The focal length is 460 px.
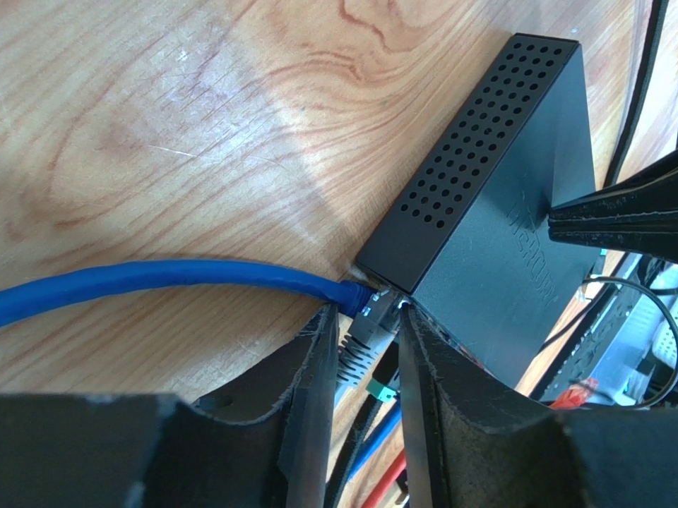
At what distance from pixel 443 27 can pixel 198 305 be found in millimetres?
105

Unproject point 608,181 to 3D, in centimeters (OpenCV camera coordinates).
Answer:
(17.8, -4.8, 29.0)

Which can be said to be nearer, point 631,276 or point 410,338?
point 410,338

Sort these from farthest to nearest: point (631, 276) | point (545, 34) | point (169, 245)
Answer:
1. point (631, 276)
2. point (545, 34)
3. point (169, 245)

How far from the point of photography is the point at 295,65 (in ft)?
0.354

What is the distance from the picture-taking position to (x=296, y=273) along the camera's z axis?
0.131 metres

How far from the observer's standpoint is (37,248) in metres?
0.088

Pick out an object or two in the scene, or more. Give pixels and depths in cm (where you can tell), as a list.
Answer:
- blue cable [125,284]
- switch [507,212]: 15.6 cm
- grey plug [356,355]: 14.7 cm

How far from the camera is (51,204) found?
87 millimetres

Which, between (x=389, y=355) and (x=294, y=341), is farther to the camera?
(x=389, y=355)

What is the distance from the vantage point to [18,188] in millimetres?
83

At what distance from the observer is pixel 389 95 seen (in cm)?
13.2

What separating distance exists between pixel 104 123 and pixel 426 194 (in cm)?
9.3

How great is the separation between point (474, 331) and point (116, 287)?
129 millimetres

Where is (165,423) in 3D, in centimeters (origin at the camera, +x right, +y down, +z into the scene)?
(-1.2, 1.2, 3.2)

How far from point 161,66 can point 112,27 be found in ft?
0.033

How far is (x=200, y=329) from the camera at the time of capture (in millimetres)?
121

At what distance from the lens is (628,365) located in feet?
2.470
